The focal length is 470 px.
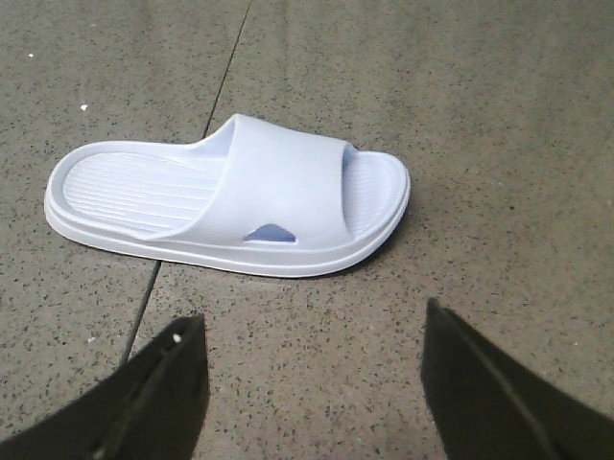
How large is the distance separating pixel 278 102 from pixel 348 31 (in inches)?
5.72

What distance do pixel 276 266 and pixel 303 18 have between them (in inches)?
13.31

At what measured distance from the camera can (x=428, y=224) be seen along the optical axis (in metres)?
0.329

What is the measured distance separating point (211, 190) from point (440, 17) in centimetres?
36.0

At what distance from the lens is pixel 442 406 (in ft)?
0.336

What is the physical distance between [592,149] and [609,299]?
0.148 m

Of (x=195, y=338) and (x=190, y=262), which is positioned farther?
(x=190, y=262)

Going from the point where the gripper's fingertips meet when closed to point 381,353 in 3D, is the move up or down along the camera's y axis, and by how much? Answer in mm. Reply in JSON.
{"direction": "down", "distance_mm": 44}

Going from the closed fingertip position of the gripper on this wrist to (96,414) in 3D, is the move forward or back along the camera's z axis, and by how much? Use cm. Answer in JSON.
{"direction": "back", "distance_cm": 4.3}

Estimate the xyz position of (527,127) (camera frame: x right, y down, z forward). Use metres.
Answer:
(0.188, -0.077, 0.401)

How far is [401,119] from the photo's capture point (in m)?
0.406

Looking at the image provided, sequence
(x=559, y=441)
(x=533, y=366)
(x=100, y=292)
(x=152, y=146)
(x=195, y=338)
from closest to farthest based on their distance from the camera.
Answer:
(x=559, y=441), (x=195, y=338), (x=533, y=366), (x=100, y=292), (x=152, y=146)

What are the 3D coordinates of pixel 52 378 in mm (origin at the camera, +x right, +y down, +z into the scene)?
(-134, 85, 254)

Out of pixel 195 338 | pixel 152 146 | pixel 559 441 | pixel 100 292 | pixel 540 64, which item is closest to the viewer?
pixel 559 441

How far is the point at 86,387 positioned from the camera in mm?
251

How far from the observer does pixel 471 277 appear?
0.301 metres

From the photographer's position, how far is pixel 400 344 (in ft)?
0.885

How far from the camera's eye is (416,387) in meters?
0.254

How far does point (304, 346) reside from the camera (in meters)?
0.268

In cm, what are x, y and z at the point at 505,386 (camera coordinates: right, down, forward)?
(3.3, 2.8, 7.8)

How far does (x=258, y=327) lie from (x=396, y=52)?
0.330 meters

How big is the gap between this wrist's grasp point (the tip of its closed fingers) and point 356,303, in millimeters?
174

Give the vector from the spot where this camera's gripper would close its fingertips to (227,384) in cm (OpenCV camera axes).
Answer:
(-4.4, 5.7, 13.7)

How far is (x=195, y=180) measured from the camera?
0.325m

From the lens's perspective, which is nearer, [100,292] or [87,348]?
[87,348]

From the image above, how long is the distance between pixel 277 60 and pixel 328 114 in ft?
0.314

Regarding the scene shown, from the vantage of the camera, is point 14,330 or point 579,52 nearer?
point 14,330
